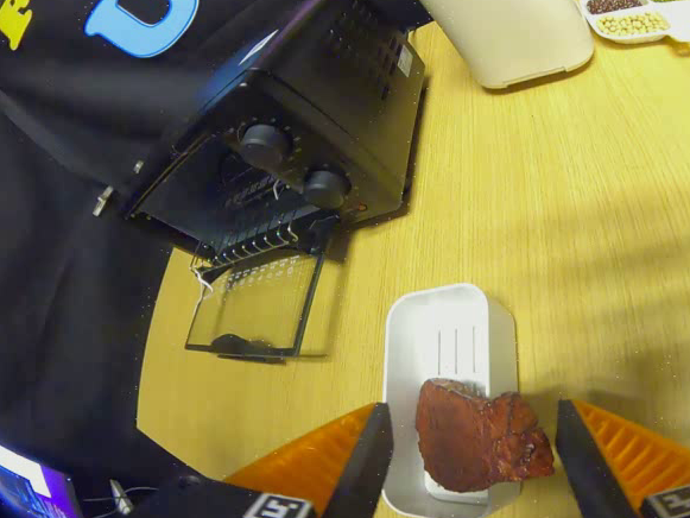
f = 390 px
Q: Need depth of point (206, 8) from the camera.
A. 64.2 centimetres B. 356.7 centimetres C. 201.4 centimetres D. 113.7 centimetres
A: A. 64.2 centimetres
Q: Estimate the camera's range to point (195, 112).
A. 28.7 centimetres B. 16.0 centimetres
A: A. 28.7 centimetres
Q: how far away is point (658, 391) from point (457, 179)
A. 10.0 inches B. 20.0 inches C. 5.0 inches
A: A. 10.0 inches
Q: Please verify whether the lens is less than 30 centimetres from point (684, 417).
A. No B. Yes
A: B. Yes
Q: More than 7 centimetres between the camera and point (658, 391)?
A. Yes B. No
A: A. Yes
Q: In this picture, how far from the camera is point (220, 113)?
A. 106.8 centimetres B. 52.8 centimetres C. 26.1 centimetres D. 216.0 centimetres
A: C. 26.1 centimetres
